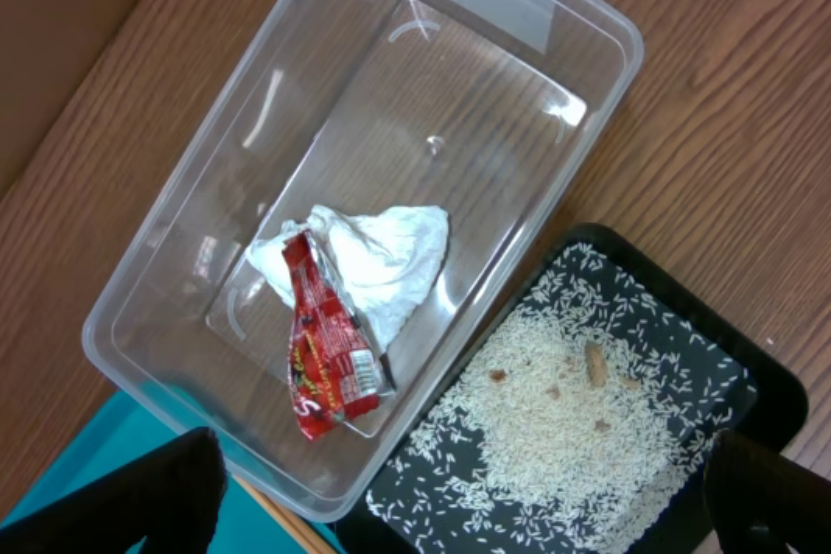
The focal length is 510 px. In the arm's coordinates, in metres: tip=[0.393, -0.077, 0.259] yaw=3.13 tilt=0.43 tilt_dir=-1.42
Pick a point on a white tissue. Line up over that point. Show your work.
White tissue: pixel (385, 248)
Going straight down, the gripper lands at: (491, 319)
Offset right in the picture ≈ -0.073 m
Offset up in the picture ≈ 0.049 m
Picture right, in the arm's axes = (cos(yaw), sin(yaw)) = (cos(3.13), sin(3.13)) = (-1.000, 0.012)
Picture up, in the arm's axes = (-sin(yaw), cos(yaw)) = (-0.012, -1.000)
Move = offset right × picture right + offset up × picture up = -0.073 × (-1.000, 0.012) + 0.049 × (-0.012, -1.000) = (0.072, -0.050) m
New position = tip + move = (0.393, -0.077) + (0.072, -0.050) = (0.465, -0.127) m
Distance to move = √(0.072² + (-0.050)²) = 0.088 m
Lined up before the move (within 0.02 m)? 0.088 ≥ 0.02, so no
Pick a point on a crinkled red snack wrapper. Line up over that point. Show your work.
Crinkled red snack wrapper: pixel (336, 377)
Going straight down, the gripper lands at: (491, 319)
Offset right in the picture ≈ -0.104 m
Offset up in the picture ≈ -0.038 m
Picture right, in the arm's axes = (cos(yaw), sin(yaw)) = (cos(3.13), sin(3.13)) = (-1.000, 0.012)
Picture up, in the arm's axes = (-sin(yaw), cos(yaw)) = (-0.012, -1.000)
Move = offset right × picture right + offset up × picture up = -0.104 × (-1.000, 0.012) + (-0.038) × (-0.012, -1.000) = (0.104, 0.037) m
New position = tip + move = (0.393, -0.077) + (0.104, 0.037) = (0.497, -0.040) m
Distance to move = √(0.104² + 0.037²) = 0.110 m
Lined up before the move (within 0.02 m)? 0.110 ≥ 0.02, so no
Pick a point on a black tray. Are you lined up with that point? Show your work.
Black tray: pixel (769, 424)
Going straight down, the gripper lands at: (491, 319)
Offset right in the picture ≈ 0.182 m
Offset up in the picture ≈ -0.063 m
Picture right, in the arm's axes = (cos(yaw), sin(yaw)) = (cos(3.13), sin(3.13)) = (-1.000, 0.012)
Picture up, in the arm's axes = (-sin(yaw), cos(yaw)) = (-0.012, -1.000)
Move = offset right × picture right + offset up × picture up = 0.182 × (-1.000, 0.012) + (-0.063) × (-0.012, -1.000) = (-0.181, 0.065) m
New position = tip + move = (0.393, -0.077) + (-0.181, 0.065) = (0.212, -0.012) m
Distance to move = √((-0.181)² + 0.065²) = 0.192 m
Lined up (within 0.02 m)? 0.192 ≥ 0.02, so no
